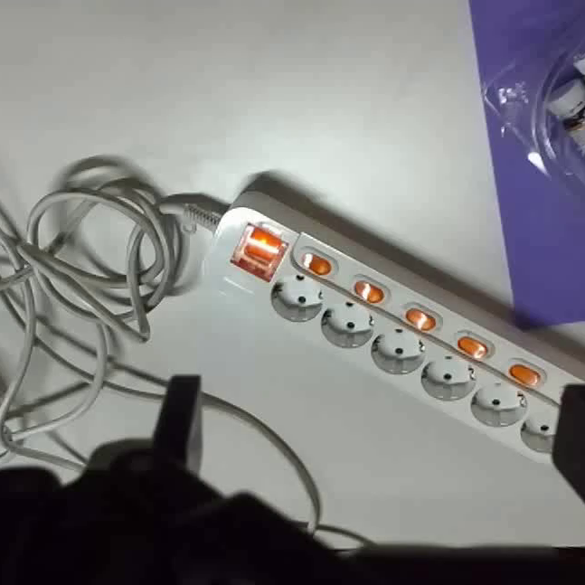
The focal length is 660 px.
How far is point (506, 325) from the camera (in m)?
0.483
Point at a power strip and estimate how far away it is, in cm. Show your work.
Location: (341, 295)
Opposite edges: (377, 376), (427, 278)
Apparent size = √((427 - 377)² + (376 - 278)²) = 110 px
Actual size ≈ 8.2 cm
Depth = focal length × actual size / apparent size = 660 × 8.2 / 110 = 49.2 cm
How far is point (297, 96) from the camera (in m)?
0.453
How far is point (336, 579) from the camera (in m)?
0.080
